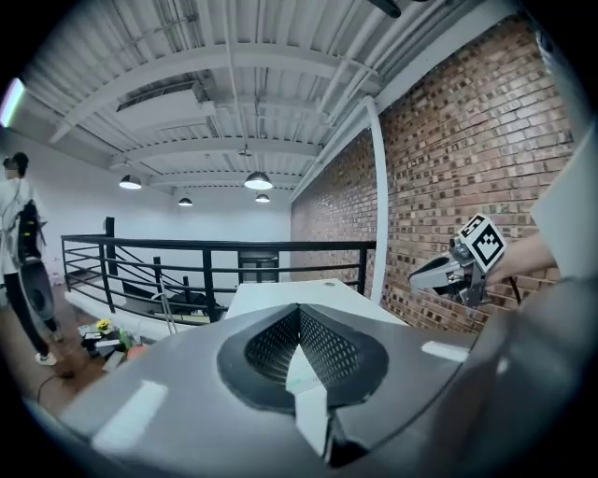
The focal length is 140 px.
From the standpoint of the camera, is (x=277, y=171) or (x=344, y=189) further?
(x=277, y=171)

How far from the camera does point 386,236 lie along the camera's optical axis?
1.096 metres

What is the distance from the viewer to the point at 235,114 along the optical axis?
1.517m

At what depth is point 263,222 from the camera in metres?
5.481

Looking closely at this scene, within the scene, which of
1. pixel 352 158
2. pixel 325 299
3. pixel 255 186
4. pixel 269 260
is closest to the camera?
pixel 325 299

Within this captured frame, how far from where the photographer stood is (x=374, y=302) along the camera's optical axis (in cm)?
115.4

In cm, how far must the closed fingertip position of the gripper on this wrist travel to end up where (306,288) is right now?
68.5

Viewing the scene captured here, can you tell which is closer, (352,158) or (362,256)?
(362,256)

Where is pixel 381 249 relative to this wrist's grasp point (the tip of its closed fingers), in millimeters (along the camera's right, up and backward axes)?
(702, -59, -1003)

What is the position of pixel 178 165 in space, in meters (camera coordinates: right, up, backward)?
(-3.720, 2.205, -3.317)

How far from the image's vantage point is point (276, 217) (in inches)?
221.22

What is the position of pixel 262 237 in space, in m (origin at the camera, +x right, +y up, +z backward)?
(-1.471, -0.036, -5.505)

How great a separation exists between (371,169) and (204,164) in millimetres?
4507

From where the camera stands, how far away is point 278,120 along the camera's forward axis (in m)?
2.097

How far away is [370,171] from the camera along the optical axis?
1.438 metres

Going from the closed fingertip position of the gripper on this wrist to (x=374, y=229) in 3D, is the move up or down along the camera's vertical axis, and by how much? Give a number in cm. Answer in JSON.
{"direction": "up", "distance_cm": 13.5}

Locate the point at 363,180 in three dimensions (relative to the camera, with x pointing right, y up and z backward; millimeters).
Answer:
(787, 683, -1563)

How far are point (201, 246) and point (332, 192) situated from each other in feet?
7.092

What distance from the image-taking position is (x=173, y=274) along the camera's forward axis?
4.643 meters

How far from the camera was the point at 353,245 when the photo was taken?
4.194 feet

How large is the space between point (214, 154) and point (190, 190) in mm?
2690

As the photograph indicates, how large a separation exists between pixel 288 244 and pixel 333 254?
1382 mm

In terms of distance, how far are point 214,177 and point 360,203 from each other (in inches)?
183.43

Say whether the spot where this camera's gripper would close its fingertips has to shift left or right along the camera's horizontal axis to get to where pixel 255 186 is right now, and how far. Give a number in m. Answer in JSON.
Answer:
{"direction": "left", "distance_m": 0.841}

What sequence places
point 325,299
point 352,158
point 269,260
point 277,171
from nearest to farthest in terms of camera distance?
point 325,299
point 352,158
point 277,171
point 269,260

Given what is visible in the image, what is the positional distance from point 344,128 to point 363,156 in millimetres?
522

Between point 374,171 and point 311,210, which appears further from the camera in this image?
point 311,210
